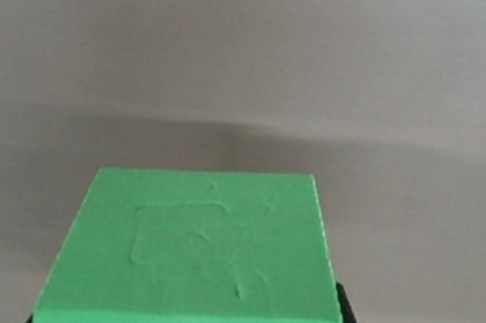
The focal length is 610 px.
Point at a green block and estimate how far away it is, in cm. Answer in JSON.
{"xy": [188, 322], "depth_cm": 11.8}
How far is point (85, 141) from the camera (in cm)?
22.3
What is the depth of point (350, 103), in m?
0.211
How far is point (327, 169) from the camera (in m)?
0.219
